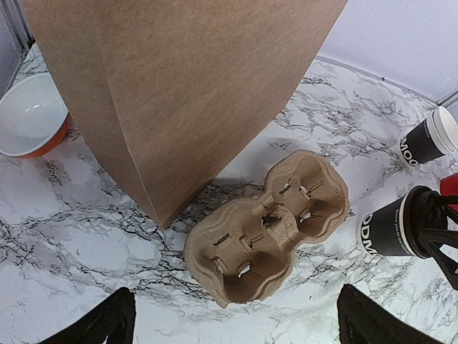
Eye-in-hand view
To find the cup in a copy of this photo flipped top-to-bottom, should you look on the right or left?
right
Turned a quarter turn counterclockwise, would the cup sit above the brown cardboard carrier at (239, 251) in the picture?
yes
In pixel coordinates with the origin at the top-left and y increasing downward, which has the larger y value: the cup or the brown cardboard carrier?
the brown cardboard carrier
